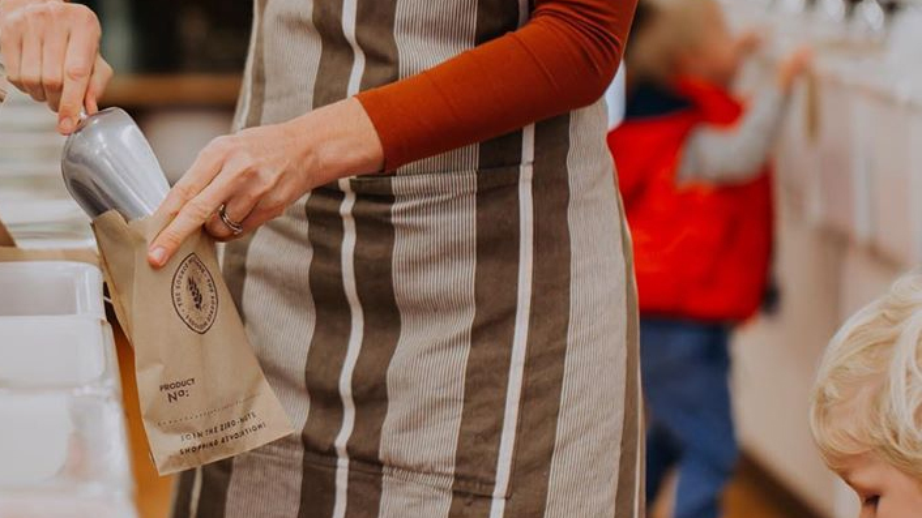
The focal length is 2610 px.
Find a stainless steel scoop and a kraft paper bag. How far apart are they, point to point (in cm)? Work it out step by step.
Stainless steel scoop: pixel (112, 167), depth ≈ 211.9 cm
Kraft paper bag: pixel (187, 349), depth ≈ 209.7 cm
Offset in the image plane ≈ 15.9 cm
Depth offset = 211.9 − 209.7 = 2.2 cm
Total distance = √(offset in the image plane² + depth offset²) = √(15.9² + 2.2²) = 16.1 cm
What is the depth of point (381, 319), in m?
2.34
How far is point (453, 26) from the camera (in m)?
2.29
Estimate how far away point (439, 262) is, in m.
2.31
